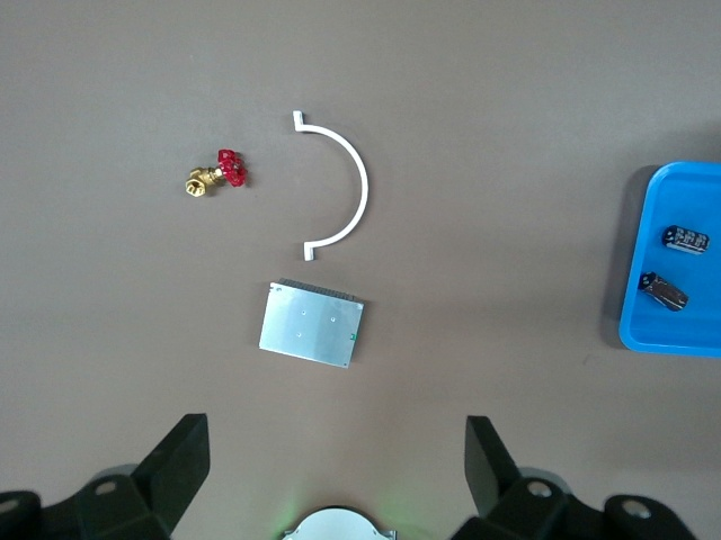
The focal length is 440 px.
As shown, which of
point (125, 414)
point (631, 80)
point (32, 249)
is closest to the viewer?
point (631, 80)

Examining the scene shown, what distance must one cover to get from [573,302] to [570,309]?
0.041 feet

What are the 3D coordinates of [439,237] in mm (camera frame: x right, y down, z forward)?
(107, -52, 615)

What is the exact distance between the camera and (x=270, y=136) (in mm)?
592

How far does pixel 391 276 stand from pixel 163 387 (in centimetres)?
39.1

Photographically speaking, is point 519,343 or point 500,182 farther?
point 519,343

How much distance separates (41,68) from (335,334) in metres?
0.533

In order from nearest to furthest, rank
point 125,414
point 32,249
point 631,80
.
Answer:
point 631,80 < point 32,249 < point 125,414

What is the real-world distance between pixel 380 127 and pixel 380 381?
14.51 inches

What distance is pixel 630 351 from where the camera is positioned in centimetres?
64.4

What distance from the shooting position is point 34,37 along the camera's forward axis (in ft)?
1.875

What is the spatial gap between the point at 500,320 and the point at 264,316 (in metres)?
0.347

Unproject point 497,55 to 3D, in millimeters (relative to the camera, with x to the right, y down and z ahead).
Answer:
(173, -286, 565)

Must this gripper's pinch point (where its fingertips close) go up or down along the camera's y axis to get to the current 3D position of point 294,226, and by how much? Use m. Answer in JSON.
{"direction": "up", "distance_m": 0.130}

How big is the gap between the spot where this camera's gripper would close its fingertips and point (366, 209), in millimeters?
471

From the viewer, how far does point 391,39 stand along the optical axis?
1.849 feet

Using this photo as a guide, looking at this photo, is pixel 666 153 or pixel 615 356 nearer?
pixel 666 153

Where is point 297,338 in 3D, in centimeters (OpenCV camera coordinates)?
(-9.3, 8.9, 61.2)

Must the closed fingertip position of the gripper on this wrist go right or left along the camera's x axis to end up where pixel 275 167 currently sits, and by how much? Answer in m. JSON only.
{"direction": "left", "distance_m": 0.112}

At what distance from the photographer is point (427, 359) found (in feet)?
2.142

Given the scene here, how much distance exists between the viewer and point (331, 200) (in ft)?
1.996

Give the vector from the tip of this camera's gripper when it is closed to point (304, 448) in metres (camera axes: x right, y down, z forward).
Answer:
(-0.084, 0.212, 0.523)

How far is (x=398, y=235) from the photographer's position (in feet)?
2.022

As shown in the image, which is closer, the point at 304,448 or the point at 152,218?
the point at 152,218

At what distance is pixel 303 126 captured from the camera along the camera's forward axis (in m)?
0.570

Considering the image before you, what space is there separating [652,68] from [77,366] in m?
0.921

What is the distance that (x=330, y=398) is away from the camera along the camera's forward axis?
2.195ft
